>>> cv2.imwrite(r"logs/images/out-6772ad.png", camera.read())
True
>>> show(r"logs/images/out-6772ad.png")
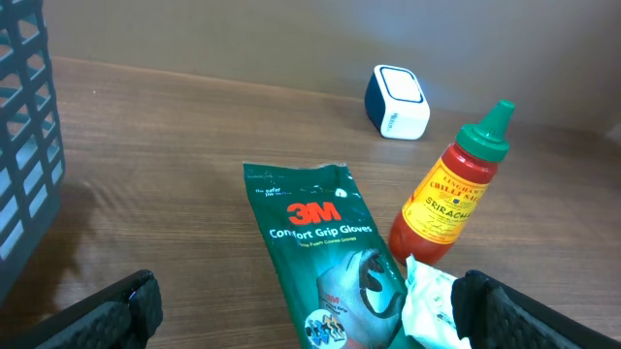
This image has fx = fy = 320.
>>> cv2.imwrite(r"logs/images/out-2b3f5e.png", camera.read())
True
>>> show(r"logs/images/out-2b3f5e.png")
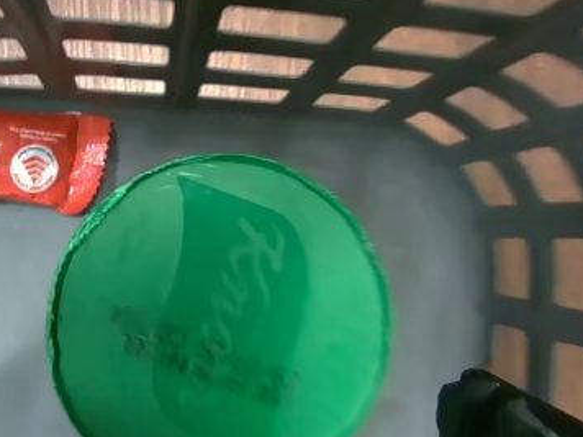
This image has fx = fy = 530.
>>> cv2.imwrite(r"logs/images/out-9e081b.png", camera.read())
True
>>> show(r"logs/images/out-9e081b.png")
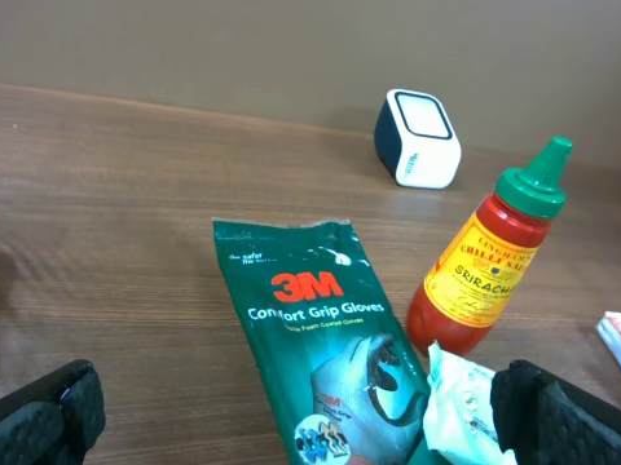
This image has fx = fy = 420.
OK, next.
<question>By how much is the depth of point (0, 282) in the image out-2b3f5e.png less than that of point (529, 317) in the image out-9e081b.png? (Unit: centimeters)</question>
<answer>24.0</answer>
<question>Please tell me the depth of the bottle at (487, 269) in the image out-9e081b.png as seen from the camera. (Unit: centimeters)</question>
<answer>28.5</answer>
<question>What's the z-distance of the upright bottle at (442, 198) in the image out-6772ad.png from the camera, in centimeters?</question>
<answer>29.1</answer>
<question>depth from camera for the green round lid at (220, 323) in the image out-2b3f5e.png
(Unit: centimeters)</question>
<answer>9.9</answer>
